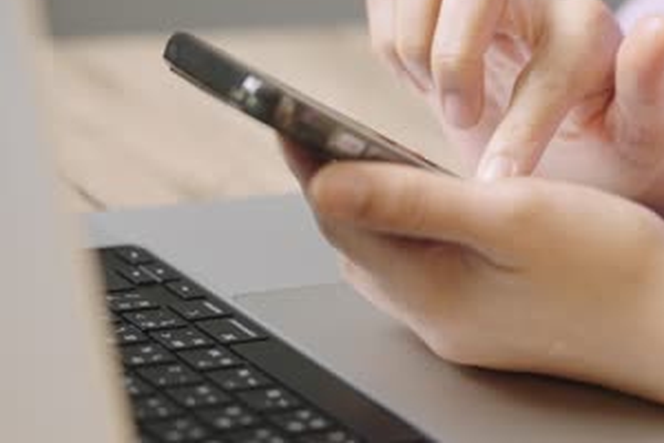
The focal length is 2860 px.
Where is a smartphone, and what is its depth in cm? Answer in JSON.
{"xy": [284, 107], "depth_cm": 91.0}
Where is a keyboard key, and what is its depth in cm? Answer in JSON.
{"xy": [231, 331], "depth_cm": 104.3}
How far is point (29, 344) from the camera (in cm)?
77.2
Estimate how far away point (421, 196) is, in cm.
95.2
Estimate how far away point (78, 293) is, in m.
0.768
